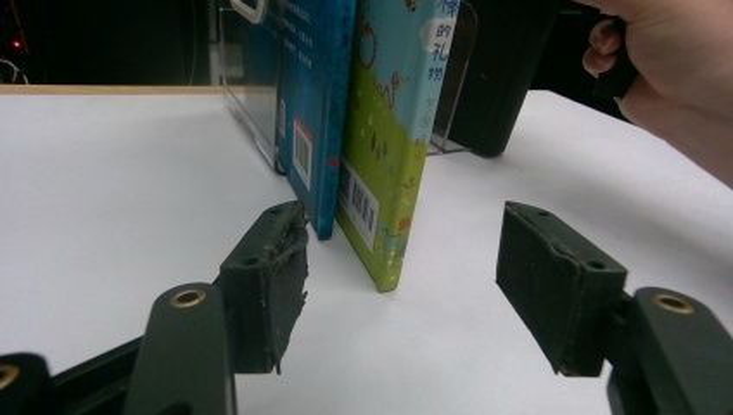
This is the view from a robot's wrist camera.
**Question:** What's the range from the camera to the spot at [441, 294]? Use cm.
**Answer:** Approximately 22.8 centimetres

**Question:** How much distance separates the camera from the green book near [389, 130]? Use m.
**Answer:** Approximately 0.181 metres

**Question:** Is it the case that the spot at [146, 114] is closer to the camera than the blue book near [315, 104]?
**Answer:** No

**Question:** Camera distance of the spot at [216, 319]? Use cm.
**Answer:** Approximately 6.7 centimetres

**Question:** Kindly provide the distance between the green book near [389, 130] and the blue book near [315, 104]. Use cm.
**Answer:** Approximately 6.3 centimetres

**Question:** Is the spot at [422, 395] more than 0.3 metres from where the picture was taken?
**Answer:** No

